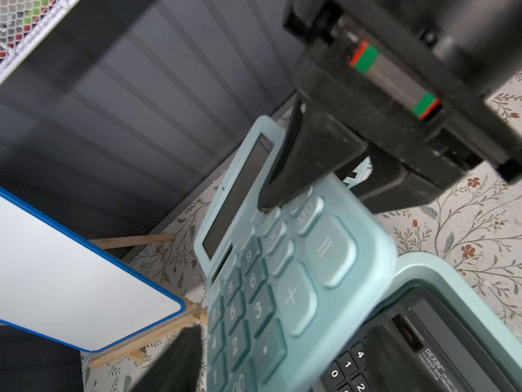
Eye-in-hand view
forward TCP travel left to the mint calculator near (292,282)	0.009 metres
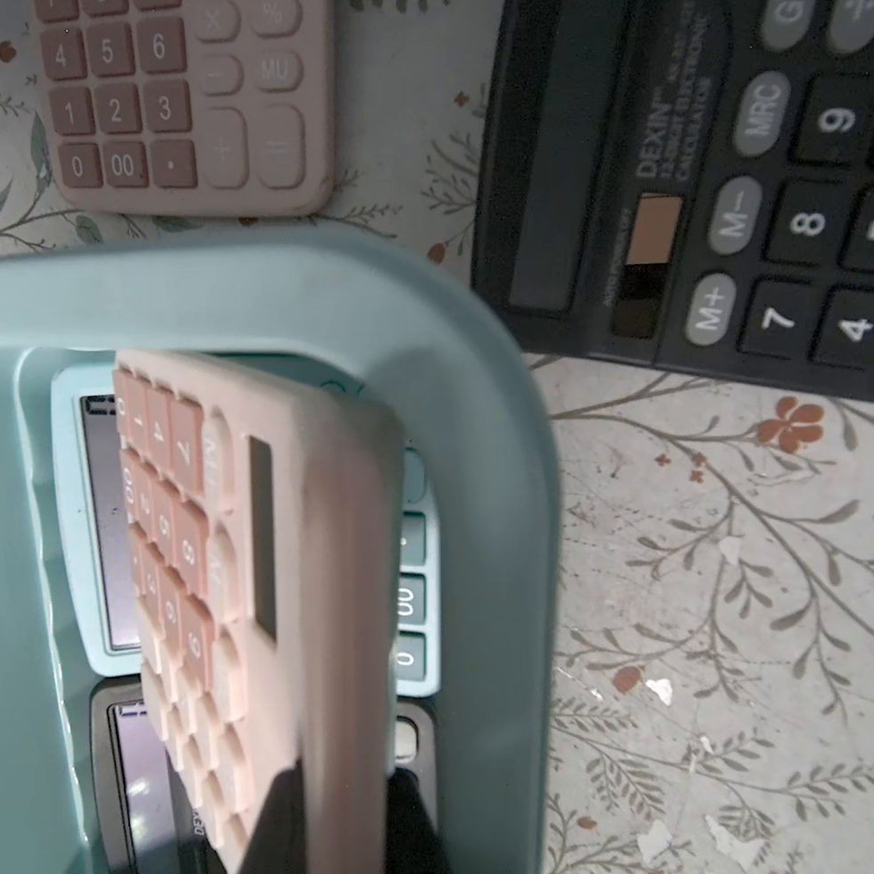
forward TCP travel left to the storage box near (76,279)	0.019 metres
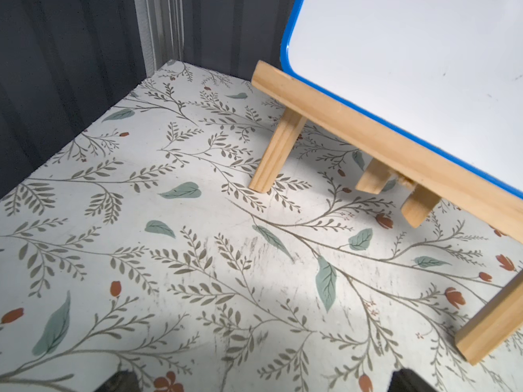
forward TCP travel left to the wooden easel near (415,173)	0.079 metres
